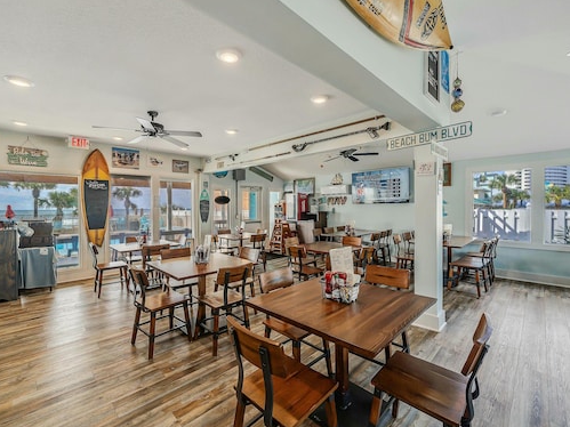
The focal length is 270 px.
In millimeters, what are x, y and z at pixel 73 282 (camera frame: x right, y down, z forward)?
(-4005, 1306, 4990)

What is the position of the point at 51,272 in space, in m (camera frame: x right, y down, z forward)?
(-3.99, 1.00, 4.50)

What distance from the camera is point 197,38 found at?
6.54ft

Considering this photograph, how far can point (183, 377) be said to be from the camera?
2.26m

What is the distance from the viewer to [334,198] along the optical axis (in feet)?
26.5

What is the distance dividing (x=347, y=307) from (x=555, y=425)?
5.24ft

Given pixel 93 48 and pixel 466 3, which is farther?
pixel 93 48

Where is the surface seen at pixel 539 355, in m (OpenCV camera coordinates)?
(2.50, 1.40, 2.65)

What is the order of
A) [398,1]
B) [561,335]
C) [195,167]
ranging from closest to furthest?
[398,1]
[561,335]
[195,167]

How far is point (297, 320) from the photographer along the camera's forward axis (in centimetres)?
160

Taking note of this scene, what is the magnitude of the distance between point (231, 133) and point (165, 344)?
331 centimetres

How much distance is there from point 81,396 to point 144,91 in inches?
114

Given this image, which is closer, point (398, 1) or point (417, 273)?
point (398, 1)

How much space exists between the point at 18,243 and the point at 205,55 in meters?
4.59

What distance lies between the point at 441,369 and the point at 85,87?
13.0ft

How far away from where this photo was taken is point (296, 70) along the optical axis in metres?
2.47

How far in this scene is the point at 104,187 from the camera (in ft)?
17.6

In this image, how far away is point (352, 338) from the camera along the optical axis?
4.51ft

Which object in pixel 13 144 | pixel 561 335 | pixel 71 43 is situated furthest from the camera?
pixel 13 144

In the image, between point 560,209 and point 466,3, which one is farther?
point 560,209

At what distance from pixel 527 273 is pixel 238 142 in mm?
6183

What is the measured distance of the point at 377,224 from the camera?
7211mm

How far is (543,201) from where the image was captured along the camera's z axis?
5.11 m
